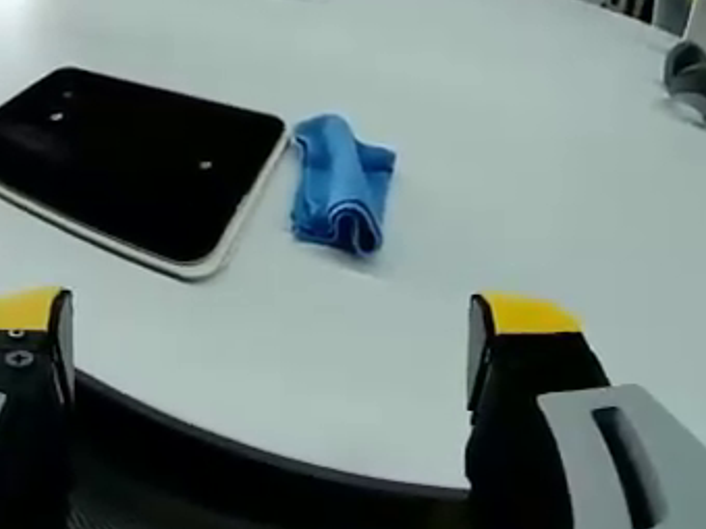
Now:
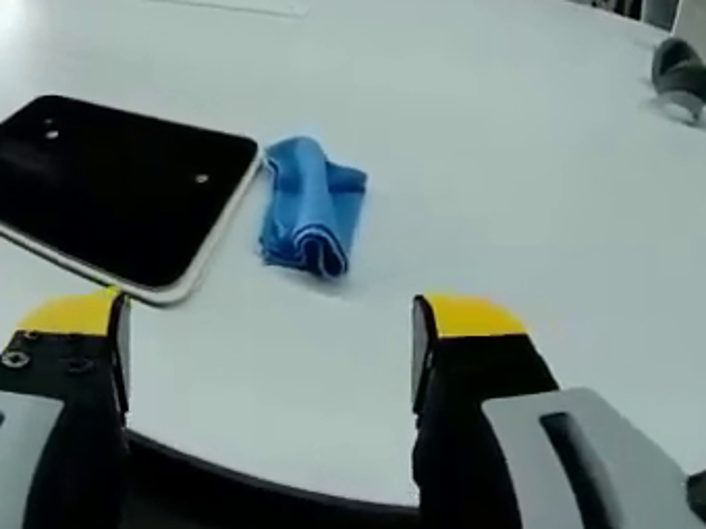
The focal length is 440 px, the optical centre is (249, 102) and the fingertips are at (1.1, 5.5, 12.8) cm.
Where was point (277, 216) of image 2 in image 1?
[308, 193]
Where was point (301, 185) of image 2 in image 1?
[331, 162]
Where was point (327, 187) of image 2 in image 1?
[359, 165]
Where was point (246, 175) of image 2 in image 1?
[273, 152]
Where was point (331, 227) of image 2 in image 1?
[367, 202]
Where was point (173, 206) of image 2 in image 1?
[197, 181]
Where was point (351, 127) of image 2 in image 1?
[372, 109]
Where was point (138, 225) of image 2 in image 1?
[161, 199]
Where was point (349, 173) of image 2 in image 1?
[378, 152]
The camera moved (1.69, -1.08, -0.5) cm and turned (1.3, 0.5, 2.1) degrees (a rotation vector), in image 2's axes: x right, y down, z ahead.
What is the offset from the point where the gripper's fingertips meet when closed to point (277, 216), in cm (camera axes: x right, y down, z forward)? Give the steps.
Same point in image 1: (308, 193)
Lens distortion: small
Without the rotation = (308, 193) rotated by (-1.3, -0.5, -2.1) degrees = (308, 201)
Parallax in x = 308 - 277 = 31 px
Pixels from centre = 308 - 249 = 59 px
Depth = (focal length · move right - pixels from centre · move ahead) / parallax = (440 · 1.69 - 59 · (-0.5)) / 31 = (743.6 - (-29.5)) / 31 = 773.1 / 31 = 24.9 cm
Right of the camera ≈ 1.6 cm
Down from the camera ≈ 6.7 cm
Offset = (right, down, depth) - fingertips = (1.6, 6.7, 24.9) - (1.1, 5.5, 12.8) = (0.5, 1.2, 12.1) cm
Would the fingertips close on that exact spot? no
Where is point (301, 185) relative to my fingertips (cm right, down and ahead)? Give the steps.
Same point in image 1: (331, 162)
Lens distortion: small
Without the rotation = (331, 162) rotated by (-1.3, -0.5, -2.1) degrees = (330, 169)
Parallax in x = 330 - 301 = 29 px
Pixels from centre = 330 - 249 = 81 px
Depth = (focal length · move right - pixels from centre · move ahead) / parallax = (440 · 1.69 - 81 · (-0.5)) / 29 = (743.6 - (-40.5)) / 29 = 784.1 / 29 = 27.0 cm
Right of the camera = (x - centre x) · depth / focal length = (301 - 249) · 27.0 / 440 = 3.2 cm
Down from the camera = (y - centre y) · depth / focal length = (185 - 102) · 27.0 / 440 = 5.1 cm
Offset = (right, down, depth) - fingertips = (3.2, 5.1, 27.0) - (1.1, 5.5, 12.8) = (2.1, -0.4, 14.2) cm
Would the fingertips close on that exact spot? no
